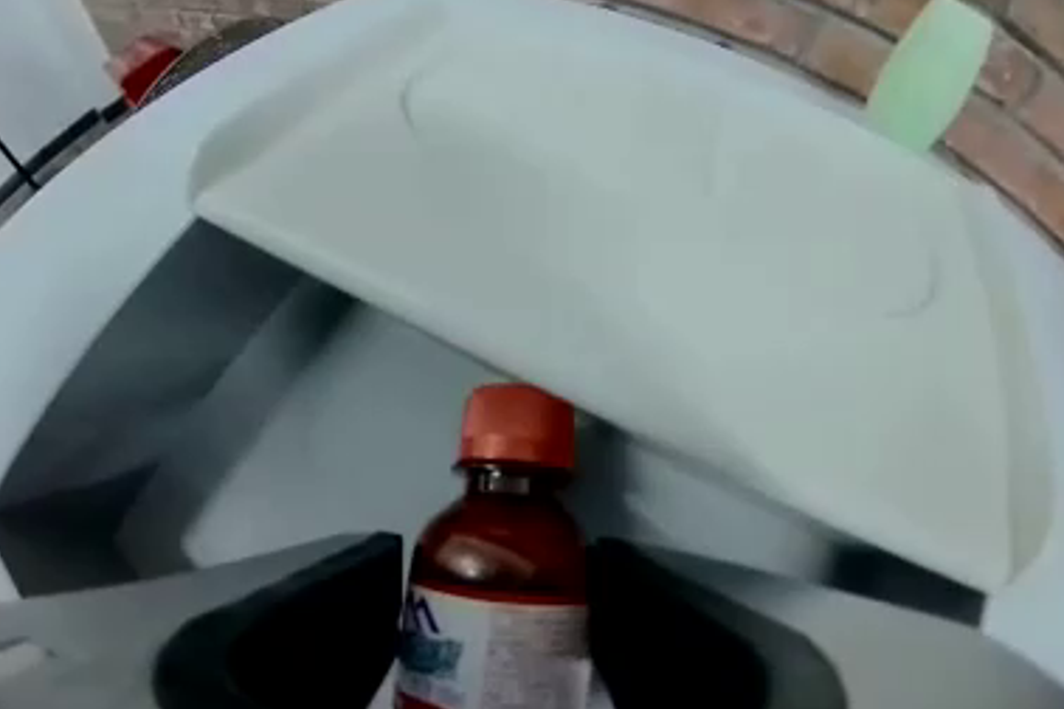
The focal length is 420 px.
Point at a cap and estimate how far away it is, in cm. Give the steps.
Position in the image: (510, 420)
Opposite edges: (516, 460), (523, 387)
Span in pixels = √((523 − 516)² + (460 − 387)²) = 73 px
Physical span ≈ 1.6 cm
Depth = focal length × physical span ÷ span in pixels = 420 × 1.6 ÷ 73 = 9.2 cm
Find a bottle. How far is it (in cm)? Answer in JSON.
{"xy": [460, 614], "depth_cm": 7.4}
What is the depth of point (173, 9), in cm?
84.3
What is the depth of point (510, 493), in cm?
9.1
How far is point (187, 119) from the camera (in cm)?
27.5
